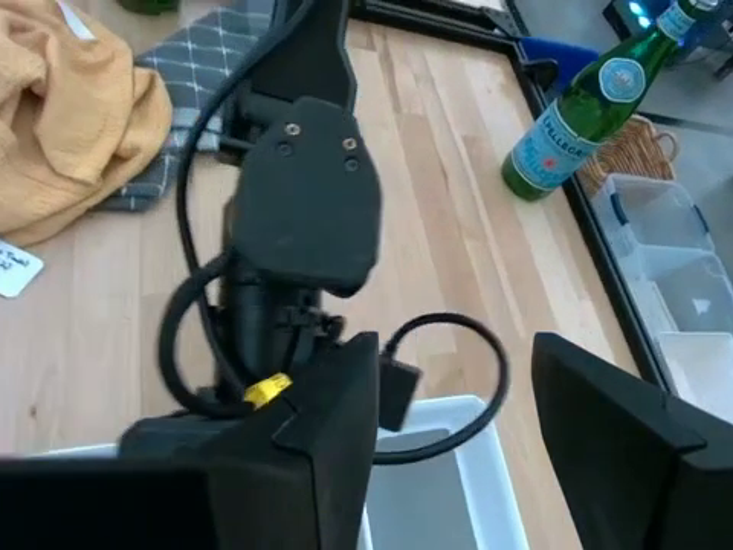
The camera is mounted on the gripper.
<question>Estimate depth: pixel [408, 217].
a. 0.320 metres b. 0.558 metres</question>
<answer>b</answer>
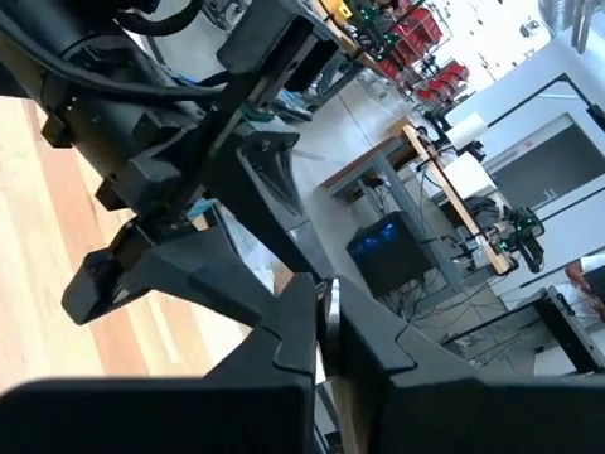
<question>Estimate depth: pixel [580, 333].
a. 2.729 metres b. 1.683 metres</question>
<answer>a</answer>
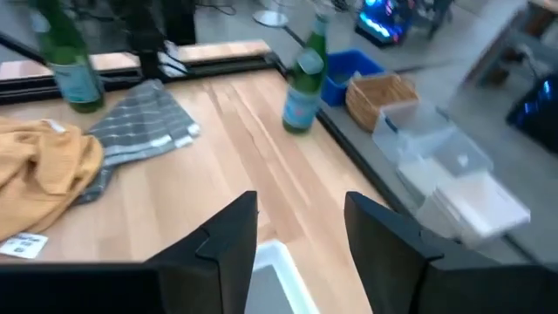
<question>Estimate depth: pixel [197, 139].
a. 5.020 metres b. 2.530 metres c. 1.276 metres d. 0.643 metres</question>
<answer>d</answer>
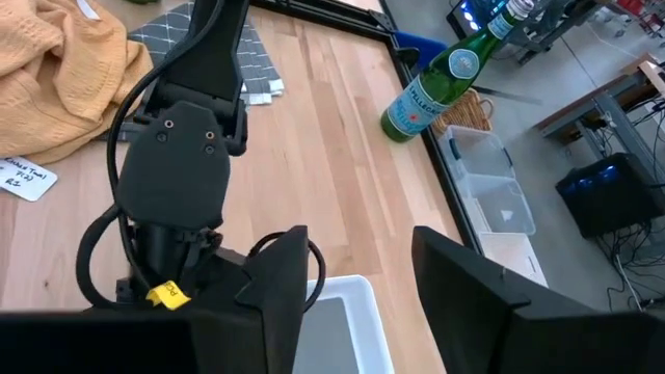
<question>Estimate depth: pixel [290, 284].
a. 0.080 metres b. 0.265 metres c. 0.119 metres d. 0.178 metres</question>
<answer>a</answer>
